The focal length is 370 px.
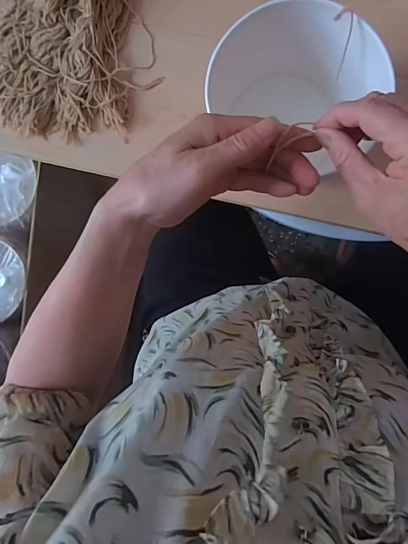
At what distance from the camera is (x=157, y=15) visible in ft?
1.420

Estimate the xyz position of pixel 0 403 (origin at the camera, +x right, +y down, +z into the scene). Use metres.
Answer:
(-0.162, 0.101, 0.327)

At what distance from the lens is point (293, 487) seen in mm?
229

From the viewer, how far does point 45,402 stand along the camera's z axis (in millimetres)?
322

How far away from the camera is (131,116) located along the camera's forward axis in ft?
1.471

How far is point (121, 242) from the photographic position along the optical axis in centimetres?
29.0

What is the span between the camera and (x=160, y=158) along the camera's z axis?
247mm

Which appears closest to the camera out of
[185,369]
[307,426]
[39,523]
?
[39,523]

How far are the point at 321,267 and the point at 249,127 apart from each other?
880 millimetres

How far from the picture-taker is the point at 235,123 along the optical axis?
0.823 feet

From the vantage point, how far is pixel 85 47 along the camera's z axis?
16.64 inches

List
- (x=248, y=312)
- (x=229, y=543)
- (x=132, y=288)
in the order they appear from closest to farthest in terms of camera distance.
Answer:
(x=229, y=543), (x=132, y=288), (x=248, y=312)

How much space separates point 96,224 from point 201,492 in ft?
0.595

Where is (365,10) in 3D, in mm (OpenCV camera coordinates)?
(204, -329, 416)

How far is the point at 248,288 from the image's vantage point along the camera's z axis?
514 millimetres

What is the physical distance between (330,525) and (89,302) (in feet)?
0.718

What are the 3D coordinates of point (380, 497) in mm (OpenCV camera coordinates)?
(99, 124, 223)

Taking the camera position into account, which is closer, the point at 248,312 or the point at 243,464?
the point at 243,464

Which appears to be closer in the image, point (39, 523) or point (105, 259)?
point (39, 523)

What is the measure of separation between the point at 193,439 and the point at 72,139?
37.7cm

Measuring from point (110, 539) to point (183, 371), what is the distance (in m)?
0.107

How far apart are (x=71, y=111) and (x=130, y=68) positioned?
92mm

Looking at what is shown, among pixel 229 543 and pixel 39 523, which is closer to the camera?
pixel 229 543
